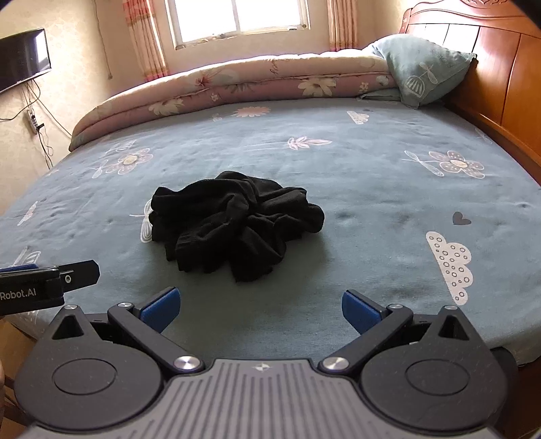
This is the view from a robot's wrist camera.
**Which is the more faraway one, the surface at (325, 159) or the surface at (249, 200)?**
The farther one is the surface at (325, 159).

**Please tell me the depth of the surface at (443, 110) as seen from the camera.**
Close to 74.8 centimeters.

**Order the surface at (454, 124) and the surface at (247, 354) by distance to the camera: which is closest?**
The surface at (247, 354) sits closer.

**I want to know how far the surface at (108, 69) is from the camera.**
Estimated at 187.1 centimeters.

**From this vantage point, how far off is the surface at (377, 47)?**
About 89.6 centimeters.

